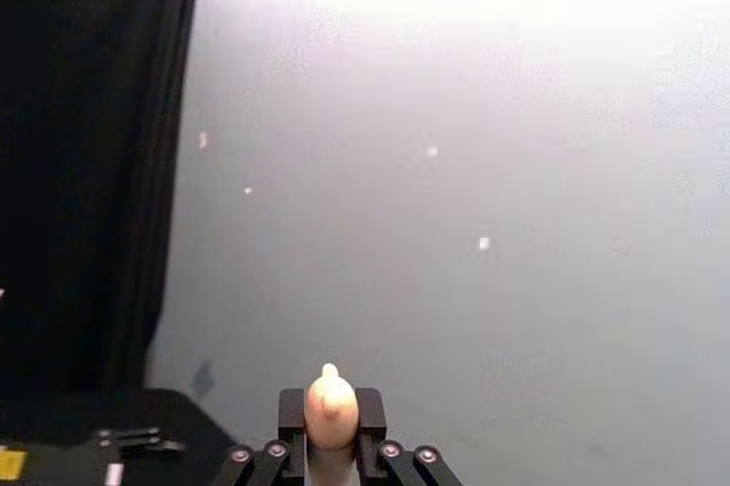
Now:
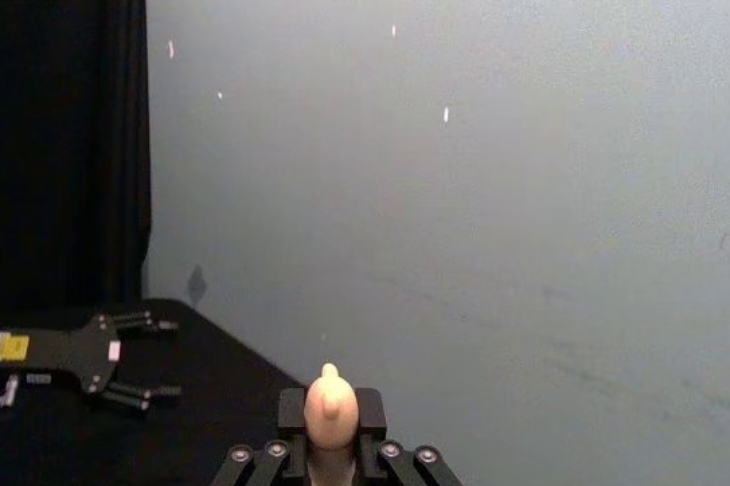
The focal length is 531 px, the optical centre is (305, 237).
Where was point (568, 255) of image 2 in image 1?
[617, 410]
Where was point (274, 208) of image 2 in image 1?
[294, 313]
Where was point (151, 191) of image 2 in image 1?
[166, 276]
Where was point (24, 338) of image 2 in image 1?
[19, 455]
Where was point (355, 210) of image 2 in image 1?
[380, 326]
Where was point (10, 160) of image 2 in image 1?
[29, 235]
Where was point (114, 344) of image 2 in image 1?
[115, 466]
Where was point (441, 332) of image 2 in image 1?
[469, 474]
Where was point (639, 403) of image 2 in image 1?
out of view
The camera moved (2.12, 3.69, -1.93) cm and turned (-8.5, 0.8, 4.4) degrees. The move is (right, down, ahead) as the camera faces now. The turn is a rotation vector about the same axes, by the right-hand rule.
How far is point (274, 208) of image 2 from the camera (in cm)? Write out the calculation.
Same point in image 1: (294, 313)
Lens distortion: small
Corrected for the turn = (294, 313) rotated by (8.5, -0.8, -4.4) degrees = (290, 235)
Disparity in y = 235 - 208 = 27 px
Pixels from centre = 235 - 237 = -2 px
Depth = (focal length × move down - pixels from centre × move ahead) / disparity = (531 × 3.69 - (-2) × (-1.93)) / 27 = (1959.39 - 3.86) / 27 = 1955.53 / 27 = 72.4 cm
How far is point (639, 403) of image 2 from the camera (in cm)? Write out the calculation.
Same point in image 1: out of view, so can't triangulate
Estimated depth ≈ 39.0 cm
